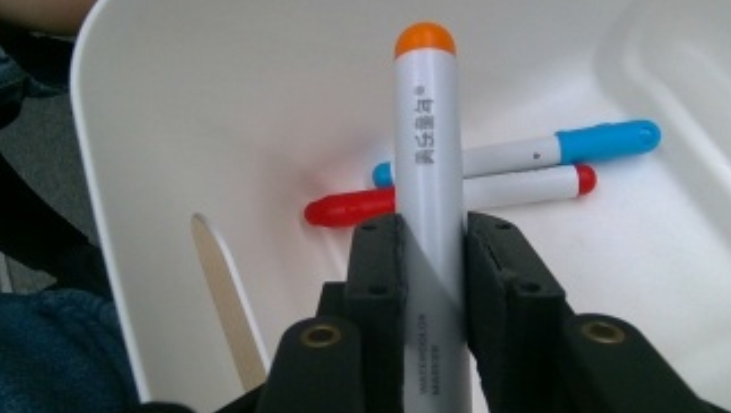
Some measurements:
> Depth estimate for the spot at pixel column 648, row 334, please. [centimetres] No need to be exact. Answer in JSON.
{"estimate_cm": 20}
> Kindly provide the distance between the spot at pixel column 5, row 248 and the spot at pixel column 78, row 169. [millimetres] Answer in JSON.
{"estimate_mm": 647}
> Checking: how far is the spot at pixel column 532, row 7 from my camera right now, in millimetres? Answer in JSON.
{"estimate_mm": 198}
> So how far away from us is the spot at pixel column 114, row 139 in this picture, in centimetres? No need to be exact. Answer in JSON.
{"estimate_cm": 12}
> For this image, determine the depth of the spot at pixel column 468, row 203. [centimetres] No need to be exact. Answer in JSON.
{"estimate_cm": 23}
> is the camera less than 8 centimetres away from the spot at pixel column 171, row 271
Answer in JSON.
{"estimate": false}
